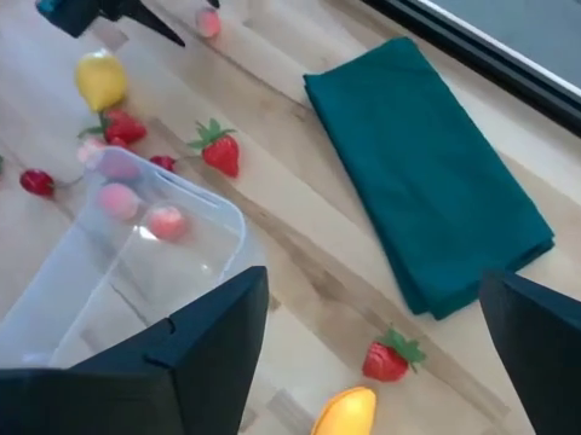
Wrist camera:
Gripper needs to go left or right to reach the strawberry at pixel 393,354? right
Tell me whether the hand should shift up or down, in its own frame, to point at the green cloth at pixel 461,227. down
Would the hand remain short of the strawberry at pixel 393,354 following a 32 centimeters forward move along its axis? no
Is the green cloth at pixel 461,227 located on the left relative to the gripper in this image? no
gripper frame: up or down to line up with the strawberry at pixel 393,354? down
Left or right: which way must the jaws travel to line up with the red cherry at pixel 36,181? left
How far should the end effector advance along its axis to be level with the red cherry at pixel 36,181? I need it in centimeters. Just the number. 24.4
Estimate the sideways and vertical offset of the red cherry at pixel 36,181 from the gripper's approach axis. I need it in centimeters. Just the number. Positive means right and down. (-29.2, 3.8)
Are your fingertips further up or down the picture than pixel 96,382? up
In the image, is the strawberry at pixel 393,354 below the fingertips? yes
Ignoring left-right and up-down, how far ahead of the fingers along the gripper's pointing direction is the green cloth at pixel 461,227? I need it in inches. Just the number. 7.7
